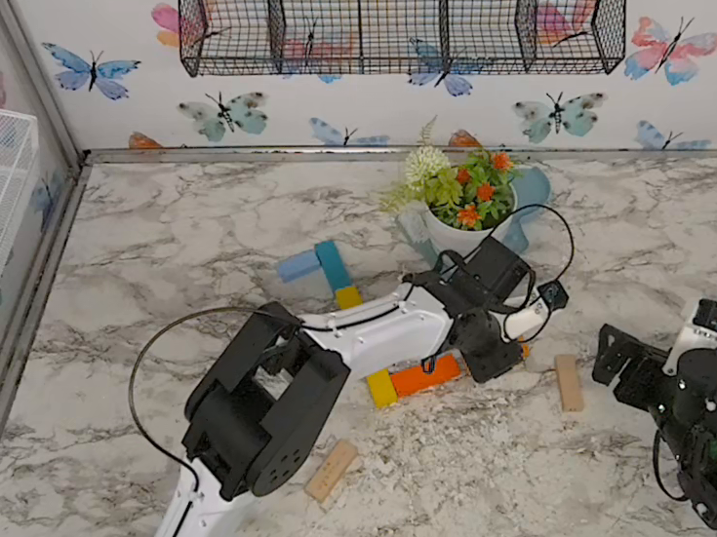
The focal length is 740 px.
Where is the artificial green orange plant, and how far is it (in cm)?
(477, 192), 98.4 cm
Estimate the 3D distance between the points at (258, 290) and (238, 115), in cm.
32.6
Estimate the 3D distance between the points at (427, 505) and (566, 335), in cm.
30.7
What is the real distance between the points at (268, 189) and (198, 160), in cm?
14.9
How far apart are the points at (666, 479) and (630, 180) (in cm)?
50.2
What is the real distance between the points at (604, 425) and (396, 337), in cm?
41.4
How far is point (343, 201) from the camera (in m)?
1.180
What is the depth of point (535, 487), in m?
0.890
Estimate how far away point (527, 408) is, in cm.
95.2
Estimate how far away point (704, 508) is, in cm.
66.4
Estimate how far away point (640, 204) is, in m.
1.177
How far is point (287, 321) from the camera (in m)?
0.589
